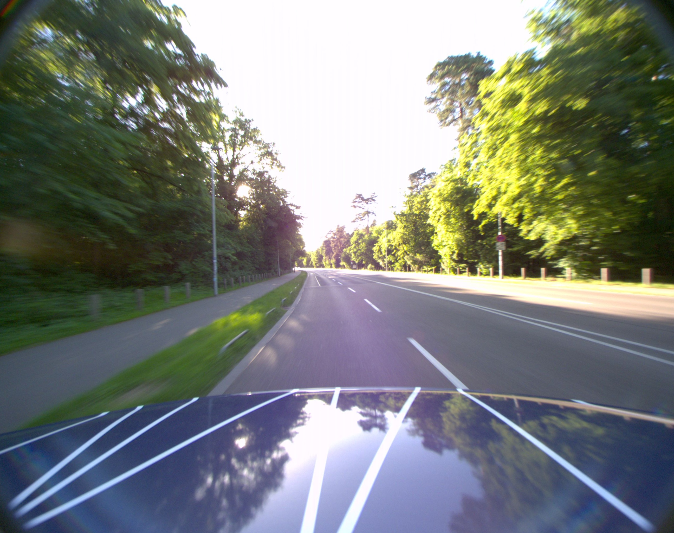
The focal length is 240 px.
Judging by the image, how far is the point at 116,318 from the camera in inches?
303

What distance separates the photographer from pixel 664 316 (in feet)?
20.4

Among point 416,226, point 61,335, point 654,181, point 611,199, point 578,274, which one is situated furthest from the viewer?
point 416,226

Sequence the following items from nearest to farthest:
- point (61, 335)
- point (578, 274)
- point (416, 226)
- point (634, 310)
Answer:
point (61, 335) < point (634, 310) < point (578, 274) < point (416, 226)

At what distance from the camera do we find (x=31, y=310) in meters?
6.08

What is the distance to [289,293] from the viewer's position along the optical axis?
1310 centimetres

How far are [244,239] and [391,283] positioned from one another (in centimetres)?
2007

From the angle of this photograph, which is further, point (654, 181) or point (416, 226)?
point (416, 226)

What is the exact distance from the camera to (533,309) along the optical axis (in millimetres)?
7806

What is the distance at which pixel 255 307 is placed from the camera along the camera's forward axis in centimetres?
951

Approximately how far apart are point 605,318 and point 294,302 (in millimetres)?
10669

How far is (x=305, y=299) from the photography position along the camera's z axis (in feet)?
39.9

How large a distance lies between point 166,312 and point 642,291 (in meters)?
21.3

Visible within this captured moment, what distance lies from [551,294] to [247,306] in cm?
1319

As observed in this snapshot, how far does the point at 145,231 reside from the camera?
1473cm

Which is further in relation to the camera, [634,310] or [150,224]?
[150,224]

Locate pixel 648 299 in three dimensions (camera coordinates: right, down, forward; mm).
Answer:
(10933, 1085, 8349)

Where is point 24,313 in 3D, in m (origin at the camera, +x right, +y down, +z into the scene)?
(-8.64, 1.21, 6.52)

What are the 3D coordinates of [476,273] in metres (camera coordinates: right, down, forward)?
(14.89, 0.44, 25.51)

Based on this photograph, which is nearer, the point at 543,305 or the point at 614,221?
the point at 543,305

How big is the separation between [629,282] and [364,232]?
2173 inches

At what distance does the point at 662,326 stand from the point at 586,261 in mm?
12653

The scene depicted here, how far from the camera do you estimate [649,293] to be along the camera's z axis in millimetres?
10566
